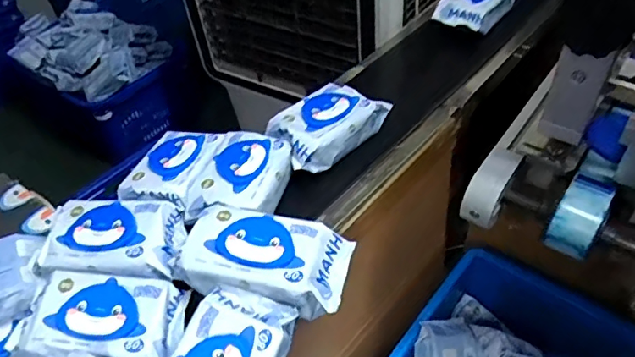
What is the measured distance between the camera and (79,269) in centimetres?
65.4

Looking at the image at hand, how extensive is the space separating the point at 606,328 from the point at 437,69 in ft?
2.069

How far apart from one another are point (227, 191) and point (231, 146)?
8.8 cm

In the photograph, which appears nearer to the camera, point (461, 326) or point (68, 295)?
point (68, 295)

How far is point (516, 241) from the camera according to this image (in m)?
1.151

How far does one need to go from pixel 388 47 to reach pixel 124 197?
2.336 feet

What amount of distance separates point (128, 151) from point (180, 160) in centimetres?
120.7

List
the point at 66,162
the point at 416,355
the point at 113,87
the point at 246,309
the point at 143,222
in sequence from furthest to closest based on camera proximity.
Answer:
1. the point at 66,162
2. the point at 113,87
3. the point at 416,355
4. the point at 143,222
5. the point at 246,309

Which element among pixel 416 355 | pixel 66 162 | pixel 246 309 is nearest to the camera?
pixel 246 309

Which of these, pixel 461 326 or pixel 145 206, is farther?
pixel 461 326

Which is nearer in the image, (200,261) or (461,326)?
(200,261)

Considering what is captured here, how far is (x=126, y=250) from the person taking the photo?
644mm

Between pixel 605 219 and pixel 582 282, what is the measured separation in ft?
1.882

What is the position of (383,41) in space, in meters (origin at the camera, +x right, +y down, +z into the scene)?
(0.155, -0.321, 1.197)

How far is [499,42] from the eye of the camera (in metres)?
1.082

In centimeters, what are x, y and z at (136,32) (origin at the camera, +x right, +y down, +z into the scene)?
(-64.4, -52.0, 182.8)

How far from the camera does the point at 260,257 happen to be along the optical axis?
612 mm

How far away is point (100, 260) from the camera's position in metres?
0.651

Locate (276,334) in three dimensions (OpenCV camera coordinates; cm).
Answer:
(-4.5, 17.1, 56.2)

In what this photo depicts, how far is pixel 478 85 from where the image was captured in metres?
1.091

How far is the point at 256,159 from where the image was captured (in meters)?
0.735

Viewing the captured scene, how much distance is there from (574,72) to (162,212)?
525 mm

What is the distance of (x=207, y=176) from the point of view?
71.5cm
